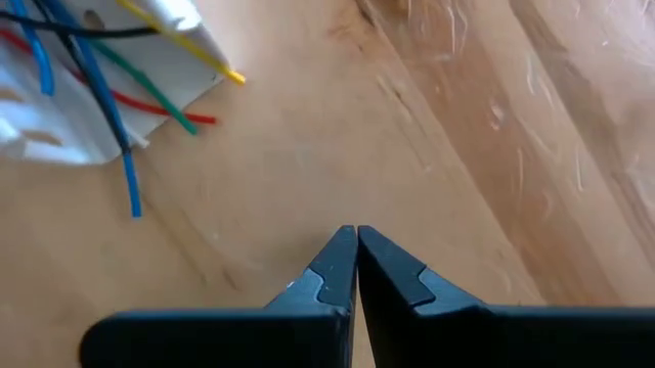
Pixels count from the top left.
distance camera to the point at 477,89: 0.116 m
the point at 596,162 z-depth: 0.123 m
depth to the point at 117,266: 0.108 m
